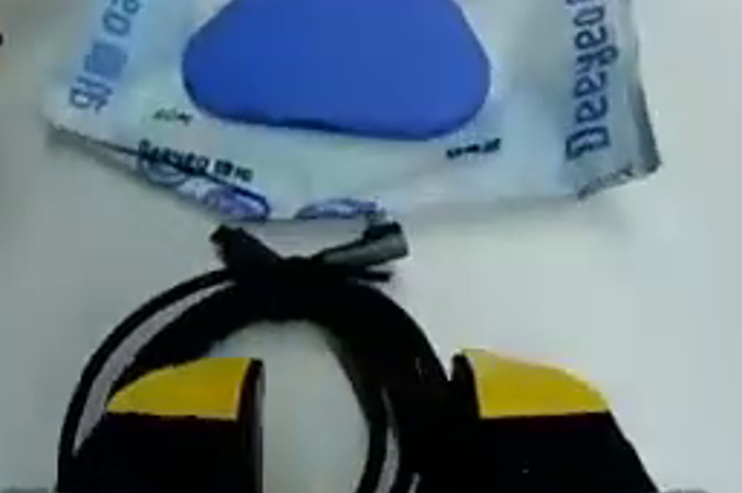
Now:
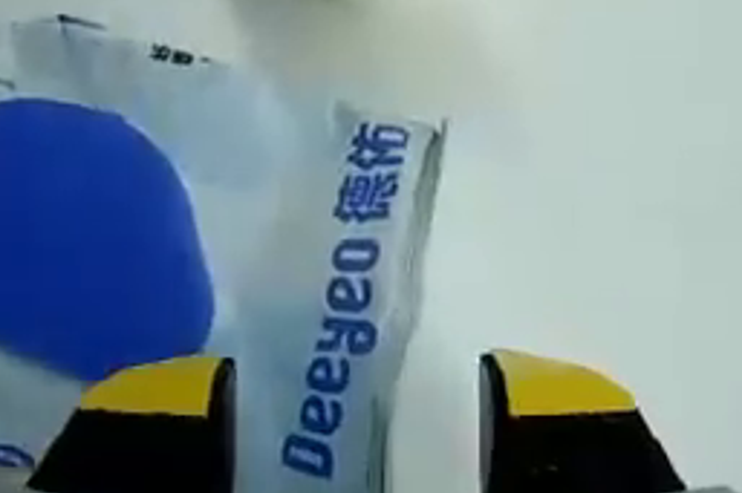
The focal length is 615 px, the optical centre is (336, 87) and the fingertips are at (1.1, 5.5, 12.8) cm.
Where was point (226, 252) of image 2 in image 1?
[493, 37]
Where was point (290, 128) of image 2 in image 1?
out of view
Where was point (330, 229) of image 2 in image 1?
[566, 9]
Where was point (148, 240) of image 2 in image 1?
[433, 38]
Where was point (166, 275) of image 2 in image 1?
[450, 57]
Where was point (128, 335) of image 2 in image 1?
[430, 97]
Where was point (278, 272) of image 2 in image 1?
[533, 43]
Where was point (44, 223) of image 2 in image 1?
[347, 36]
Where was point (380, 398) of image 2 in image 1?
[632, 83]
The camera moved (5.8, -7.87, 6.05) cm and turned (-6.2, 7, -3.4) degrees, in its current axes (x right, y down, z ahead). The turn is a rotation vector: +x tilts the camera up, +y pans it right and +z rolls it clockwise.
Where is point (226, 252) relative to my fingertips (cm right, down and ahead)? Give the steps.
Match in image 1: (493, 37)
Lens distortion: small
With the camera's turn undone = (493, 37) rotated by (6.2, -7, 3.4) degrees = (421, -22)
Parallax in y = -22 - 252 = -274 px
Pixels from centre = -22 - 87 = -109 px
Depth = (focal length * move down - pixels from centre * move ahead) / parallax = (615 * (-7.87) - (-109) * 6.05) / (-274) = (-4840.05 - (-659.45)) / (-274) = -4180.6 / (-274) = 15.3 cm
Right of the camera ~ -2.8 cm
Down from the camera ~ 4.3 cm
Offset = (right, down, depth) - fingertips = (-2.8, 4.3, 15.3) - (1.1, 5.5, 12.8) = (-3.9, -1.2, 2.5) cm
Is that point where the fingertips would close? no
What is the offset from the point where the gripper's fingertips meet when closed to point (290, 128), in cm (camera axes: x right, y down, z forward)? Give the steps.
Match in image 1: out of view, so can't triangulate
Estimated depth ~ 16.1 cm
Right of the camera = (x - centre x) * depth / focal length = (290 - 336) * 16.1 / 615 = -1.2 cm
Down from the camera = (y - centre y) * depth / focal length = (128 - 87) * 16.1 / 615 = 1.1 cm
Offset = (right, down, depth) - fingertips = (-1.2, 1.1, 16.1) - (1.1, 5.5, 12.8) = (-2.3, -4.4, 3.3) cm
Is that point where the fingertips would close? no
